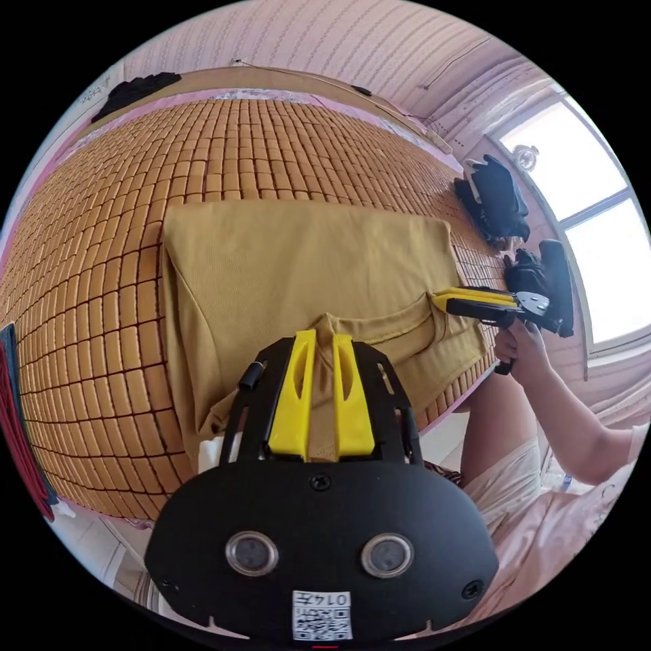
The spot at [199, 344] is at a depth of 144 millimetres.
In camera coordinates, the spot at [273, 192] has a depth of 205 millimetres.
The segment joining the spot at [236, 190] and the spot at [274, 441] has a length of 268 millimetres.
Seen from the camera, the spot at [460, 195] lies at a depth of 469 millimetres.
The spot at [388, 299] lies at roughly 236 millimetres from the camera.
